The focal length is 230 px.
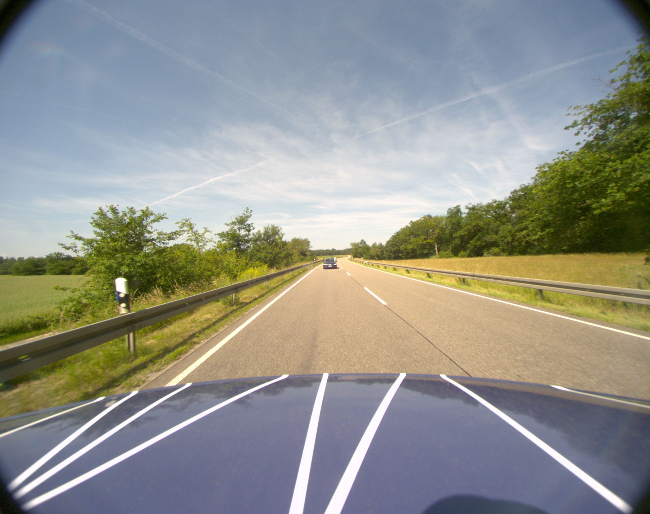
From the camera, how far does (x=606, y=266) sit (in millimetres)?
24523

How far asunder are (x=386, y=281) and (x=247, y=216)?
17684 mm

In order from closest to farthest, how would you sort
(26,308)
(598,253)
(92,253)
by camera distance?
(92,253)
(26,308)
(598,253)

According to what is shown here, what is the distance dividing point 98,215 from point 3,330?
1168cm

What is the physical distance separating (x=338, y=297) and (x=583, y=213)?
1048 centimetres

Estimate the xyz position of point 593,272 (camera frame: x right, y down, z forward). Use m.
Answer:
(26.88, 1.33, 22.95)

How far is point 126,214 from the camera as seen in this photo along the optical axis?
996cm

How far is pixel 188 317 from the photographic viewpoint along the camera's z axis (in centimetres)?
497

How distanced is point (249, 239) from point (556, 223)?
25.1 m

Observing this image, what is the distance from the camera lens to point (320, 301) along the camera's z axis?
8757mm

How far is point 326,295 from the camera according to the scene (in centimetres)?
1011

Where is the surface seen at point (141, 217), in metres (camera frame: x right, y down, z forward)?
(-8.47, -1.91, 10.45)

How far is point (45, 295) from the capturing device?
23911 mm

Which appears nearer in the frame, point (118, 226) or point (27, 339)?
point (118, 226)

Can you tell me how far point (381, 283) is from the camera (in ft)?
45.2

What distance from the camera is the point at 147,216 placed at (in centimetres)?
1046

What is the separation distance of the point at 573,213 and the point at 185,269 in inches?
700

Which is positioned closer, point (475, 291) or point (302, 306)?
point (302, 306)

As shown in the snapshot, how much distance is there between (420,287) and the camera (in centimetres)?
1160

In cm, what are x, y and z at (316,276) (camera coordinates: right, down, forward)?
(-88, 148, 1983)

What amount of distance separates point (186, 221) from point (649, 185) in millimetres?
17808

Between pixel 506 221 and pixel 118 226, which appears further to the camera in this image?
pixel 506 221

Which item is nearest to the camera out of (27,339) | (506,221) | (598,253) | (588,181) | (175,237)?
(588,181)
